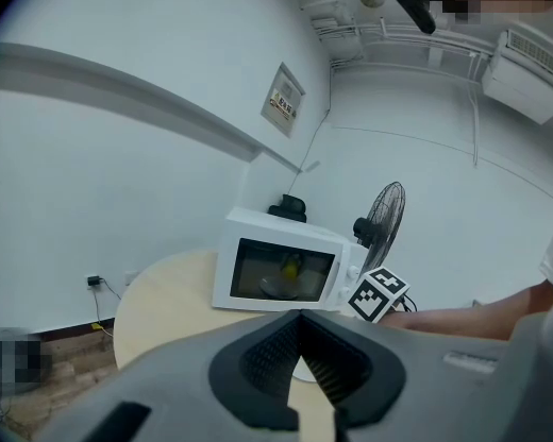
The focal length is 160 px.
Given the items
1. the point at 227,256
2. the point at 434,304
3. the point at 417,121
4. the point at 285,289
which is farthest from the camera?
the point at 417,121

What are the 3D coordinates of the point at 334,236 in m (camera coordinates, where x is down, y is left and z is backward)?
(0.053, -0.202, -0.534)

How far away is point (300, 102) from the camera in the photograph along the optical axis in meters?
1.467

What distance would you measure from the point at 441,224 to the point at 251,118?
1.833 m

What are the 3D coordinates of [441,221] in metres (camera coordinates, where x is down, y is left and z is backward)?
(-0.025, -1.468, -1.008)

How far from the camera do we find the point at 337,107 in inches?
66.72

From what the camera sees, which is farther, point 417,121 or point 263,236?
point 417,121

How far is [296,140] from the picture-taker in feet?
5.209

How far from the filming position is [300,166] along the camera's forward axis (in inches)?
70.41

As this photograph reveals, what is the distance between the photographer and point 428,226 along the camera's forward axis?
108.2 centimetres

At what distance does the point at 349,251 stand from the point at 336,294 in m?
0.149

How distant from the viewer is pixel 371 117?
4.798 ft

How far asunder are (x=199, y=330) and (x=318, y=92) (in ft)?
7.405

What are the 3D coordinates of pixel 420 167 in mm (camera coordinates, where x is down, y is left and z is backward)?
(-550, -1358, -1158)

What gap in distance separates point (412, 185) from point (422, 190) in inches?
4.47

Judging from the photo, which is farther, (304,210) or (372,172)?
(304,210)

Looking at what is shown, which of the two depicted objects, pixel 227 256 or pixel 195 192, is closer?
pixel 227 256

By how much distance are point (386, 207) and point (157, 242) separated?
63.05 inches

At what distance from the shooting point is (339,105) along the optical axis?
1681mm

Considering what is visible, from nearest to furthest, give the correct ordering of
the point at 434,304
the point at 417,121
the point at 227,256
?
the point at 227,256, the point at 434,304, the point at 417,121

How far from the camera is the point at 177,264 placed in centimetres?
56.0

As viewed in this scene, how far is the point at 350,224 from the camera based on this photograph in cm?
151.5

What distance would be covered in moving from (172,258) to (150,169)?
0.612 m
